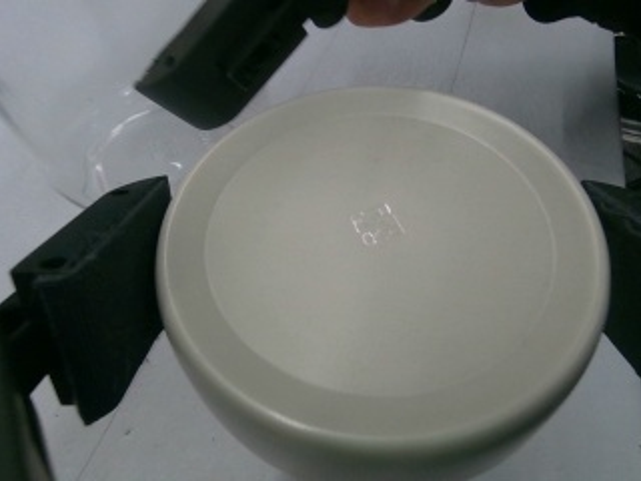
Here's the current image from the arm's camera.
<question>Is the separation between point (181, 439) and the camera under 8 centimetres? Write 1 for yes and 0 for no.</question>
<answer>0</answer>
<question>What is the direct line distance between point (399, 357) and point (623, 297)?</question>
<answer>4.5 centimetres</answer>
<question>Estimate the distance between the camera and point (623, 297).</question>
<answer>7.7 centimetres</answer>
<question>Check whether the distance from the camera to point (297, 287) exceeds 5 centimetres. Write 1 for yes and 0 for no.</question>
<answer>1</answer>
<question>What's the range from the camera to point (347, 195)?</question>
<answer>8.4 centimetres</answer>
<question>distance from camera to point (399, 357)?</question>
<answer>6.7 centimetres</answer>
<question>How distant is point (267, 183) from point (343, 69)?</question>
<answer>23.5 centimetres</answer>
<question>What's the 3D distance point (347, 195) to point (297, 287)?</question>
<answer>2.1 centimetres</answer>
